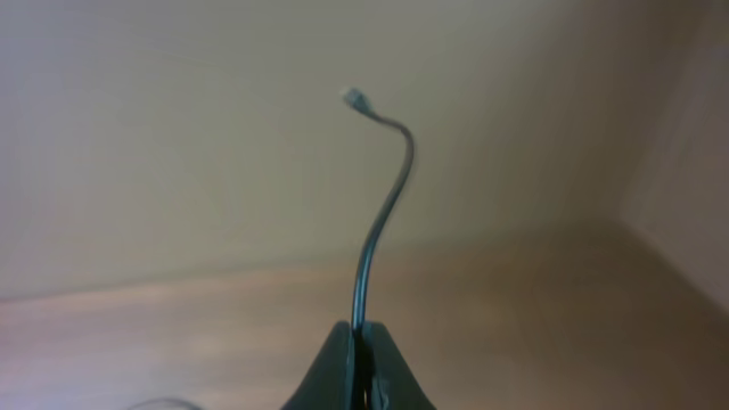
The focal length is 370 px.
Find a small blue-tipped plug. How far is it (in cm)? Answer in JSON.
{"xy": [355, 98], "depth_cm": 55.3}
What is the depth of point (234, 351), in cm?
57.0
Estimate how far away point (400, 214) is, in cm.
69.4
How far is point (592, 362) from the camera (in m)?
0.511
